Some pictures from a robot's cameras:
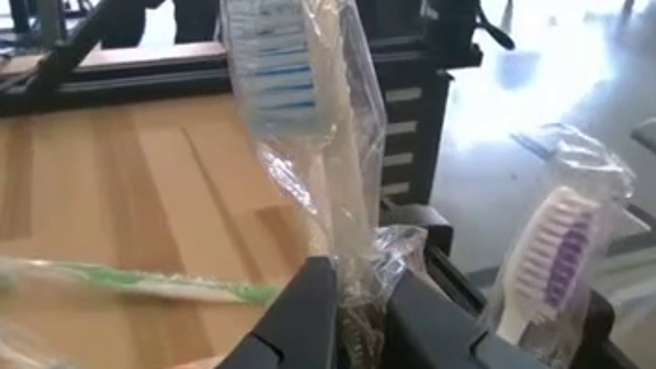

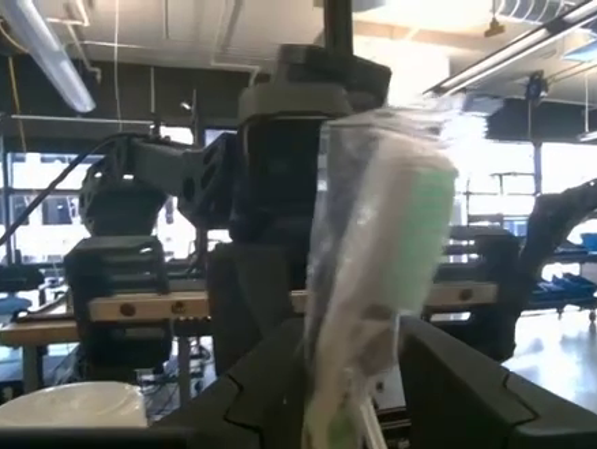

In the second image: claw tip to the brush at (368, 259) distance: 0.033 m
